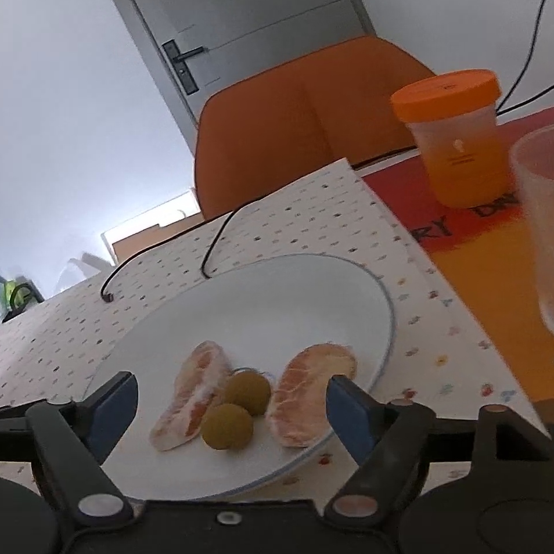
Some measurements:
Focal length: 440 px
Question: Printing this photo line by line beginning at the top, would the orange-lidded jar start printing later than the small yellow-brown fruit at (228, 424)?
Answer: No.

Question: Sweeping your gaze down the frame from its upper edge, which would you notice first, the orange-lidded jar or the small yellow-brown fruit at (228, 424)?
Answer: The orange-lidded jar.

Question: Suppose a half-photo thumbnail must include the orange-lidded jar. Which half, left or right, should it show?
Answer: Right.

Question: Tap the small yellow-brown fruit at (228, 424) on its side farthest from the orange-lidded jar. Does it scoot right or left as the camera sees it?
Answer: Right.

